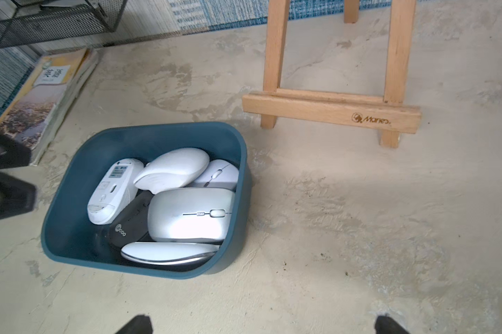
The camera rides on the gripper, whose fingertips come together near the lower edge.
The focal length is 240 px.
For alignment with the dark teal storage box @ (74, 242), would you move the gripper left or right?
With respect to the fingers, the dark teal storage box is located on the left.
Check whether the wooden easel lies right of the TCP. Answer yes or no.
Yes.
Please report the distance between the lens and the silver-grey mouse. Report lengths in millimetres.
Measured from the camera, the silver-grey mouse is 258 mm away.
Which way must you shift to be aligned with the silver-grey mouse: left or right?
To bring the tool in line with the silver-grey mouse, nudge it left.
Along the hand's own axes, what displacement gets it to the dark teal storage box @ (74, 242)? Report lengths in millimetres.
The fingertips will meet the dark teal storage box @ (74, 242) after a gripper-frame move of 245 mm to the left, 96 mm down and 183 mm forward.
